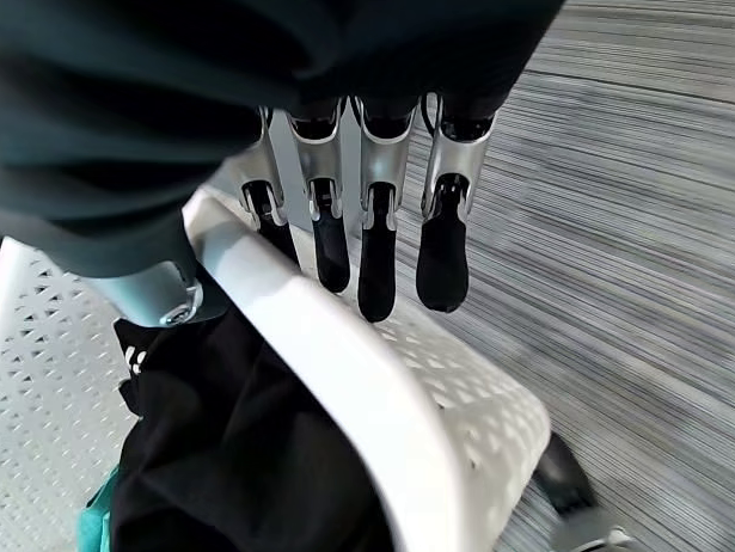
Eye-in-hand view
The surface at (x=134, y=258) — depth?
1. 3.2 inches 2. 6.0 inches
1
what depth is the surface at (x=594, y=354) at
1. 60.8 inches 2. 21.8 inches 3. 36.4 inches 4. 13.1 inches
2
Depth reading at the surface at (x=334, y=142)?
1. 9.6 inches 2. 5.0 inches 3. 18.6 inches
2
